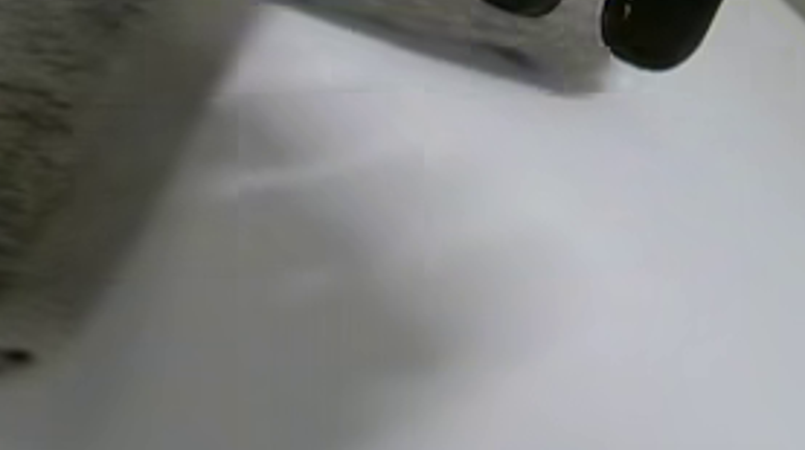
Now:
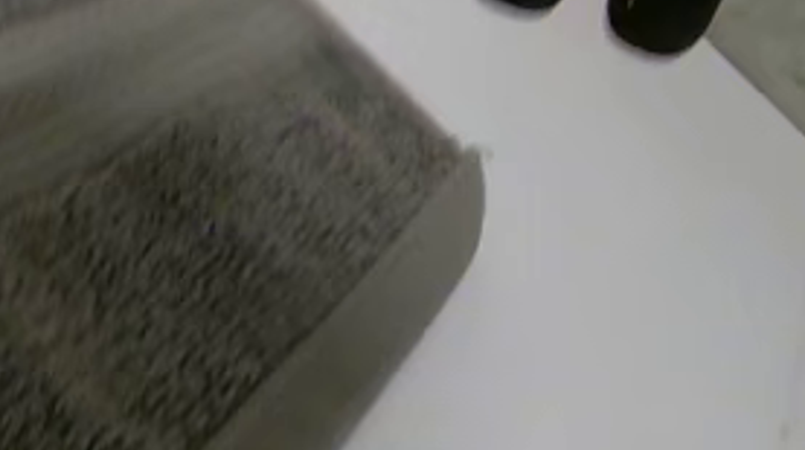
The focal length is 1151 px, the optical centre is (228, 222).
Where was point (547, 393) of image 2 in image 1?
out of view
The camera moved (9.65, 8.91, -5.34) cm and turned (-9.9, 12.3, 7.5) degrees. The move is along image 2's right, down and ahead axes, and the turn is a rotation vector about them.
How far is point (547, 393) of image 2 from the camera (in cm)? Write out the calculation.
Match in image 1: out of view, so can't triangulate
Depth ~ 28.0 cm
